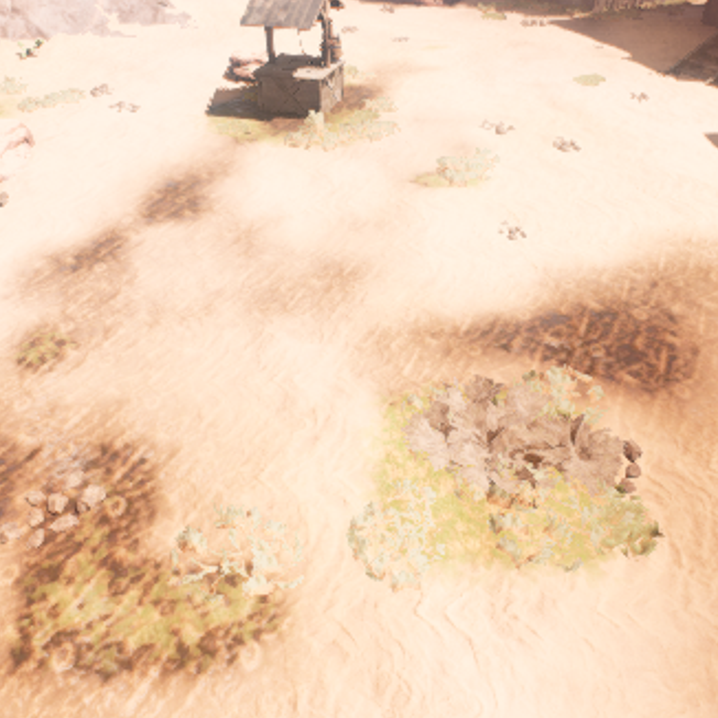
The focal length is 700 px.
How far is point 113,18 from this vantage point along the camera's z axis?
1926 centimetres

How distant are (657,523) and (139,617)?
4.33 m

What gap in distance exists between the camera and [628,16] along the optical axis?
1988 centimetres

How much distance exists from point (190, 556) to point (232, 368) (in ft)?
8.13

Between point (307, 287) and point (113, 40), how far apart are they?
542 inches

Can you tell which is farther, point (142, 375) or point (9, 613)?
point (142, 375)

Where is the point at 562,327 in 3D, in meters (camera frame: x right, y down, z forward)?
(2.41, -0.40, 8.33)

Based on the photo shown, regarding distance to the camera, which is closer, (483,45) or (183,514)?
(183,514)

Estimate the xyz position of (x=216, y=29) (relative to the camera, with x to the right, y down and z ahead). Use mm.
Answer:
(-3943, -9178, 19133)

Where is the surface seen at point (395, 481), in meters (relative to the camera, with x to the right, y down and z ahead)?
(0.34, 1.11, 6.59)

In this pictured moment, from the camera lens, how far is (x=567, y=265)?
30.9ft

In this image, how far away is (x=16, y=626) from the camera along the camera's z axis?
5.59m

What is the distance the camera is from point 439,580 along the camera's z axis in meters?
5.78

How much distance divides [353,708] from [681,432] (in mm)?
4100

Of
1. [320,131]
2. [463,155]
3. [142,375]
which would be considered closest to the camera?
[142,375]

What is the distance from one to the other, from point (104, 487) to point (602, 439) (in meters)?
4.66

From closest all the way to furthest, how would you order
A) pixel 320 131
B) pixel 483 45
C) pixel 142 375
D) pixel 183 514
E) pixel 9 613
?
1. pixel 9 613
2. pixel 183 514
3. pixel 142 375
4. pixel 320 131
5. pixel 483 45

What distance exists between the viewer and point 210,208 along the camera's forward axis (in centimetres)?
1112

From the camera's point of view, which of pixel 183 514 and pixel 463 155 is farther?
pixel 463 155

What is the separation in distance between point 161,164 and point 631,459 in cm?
950

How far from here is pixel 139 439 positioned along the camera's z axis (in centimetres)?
714

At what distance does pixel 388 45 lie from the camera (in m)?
18.5

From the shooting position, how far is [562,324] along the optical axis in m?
8.38
